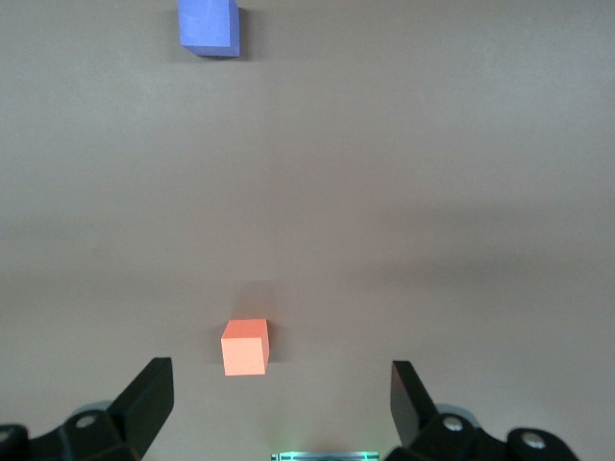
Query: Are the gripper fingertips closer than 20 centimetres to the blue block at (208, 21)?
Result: no
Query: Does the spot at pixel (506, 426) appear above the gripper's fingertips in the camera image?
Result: no
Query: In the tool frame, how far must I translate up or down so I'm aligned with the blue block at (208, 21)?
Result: 27.4 centimetres up
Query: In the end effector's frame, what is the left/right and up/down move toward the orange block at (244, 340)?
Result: 8.2 centimetres to the left / 14.4 centimetres down
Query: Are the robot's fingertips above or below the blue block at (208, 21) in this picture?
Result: below
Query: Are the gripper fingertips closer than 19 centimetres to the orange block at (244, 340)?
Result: no
